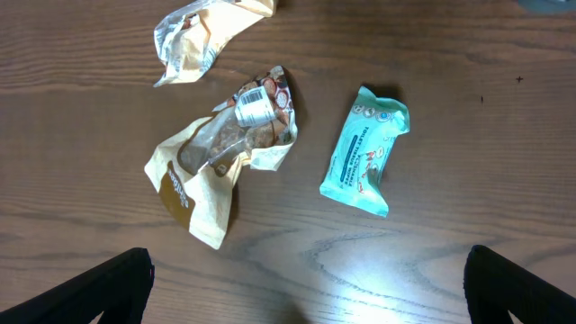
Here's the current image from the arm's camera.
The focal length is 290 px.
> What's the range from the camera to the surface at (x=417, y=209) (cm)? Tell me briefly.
Roughly 31.7 centimeters from the viewpoint.
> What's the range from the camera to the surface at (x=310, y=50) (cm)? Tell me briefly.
Roughly 34.0 centimeters from the viewpoint.
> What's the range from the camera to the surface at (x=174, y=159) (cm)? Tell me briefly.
Roughly 34.2 centimeters from the viewpoint.
